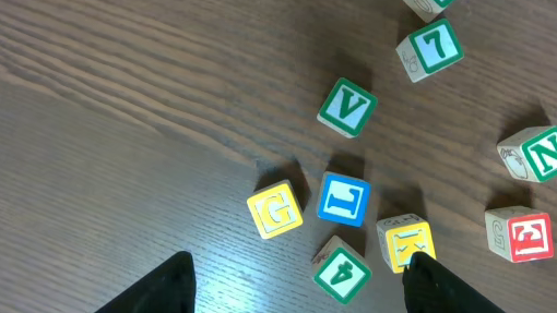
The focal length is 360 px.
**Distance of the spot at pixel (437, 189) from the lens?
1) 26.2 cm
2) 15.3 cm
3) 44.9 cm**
1)

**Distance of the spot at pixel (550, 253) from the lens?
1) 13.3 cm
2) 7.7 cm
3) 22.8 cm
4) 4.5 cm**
3)

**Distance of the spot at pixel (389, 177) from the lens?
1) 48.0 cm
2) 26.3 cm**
2)

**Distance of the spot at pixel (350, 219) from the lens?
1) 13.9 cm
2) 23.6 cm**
2)

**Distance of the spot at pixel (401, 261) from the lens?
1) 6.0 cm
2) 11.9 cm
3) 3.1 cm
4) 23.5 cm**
4)

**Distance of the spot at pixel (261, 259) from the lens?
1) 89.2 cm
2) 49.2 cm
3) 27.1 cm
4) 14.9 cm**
3)

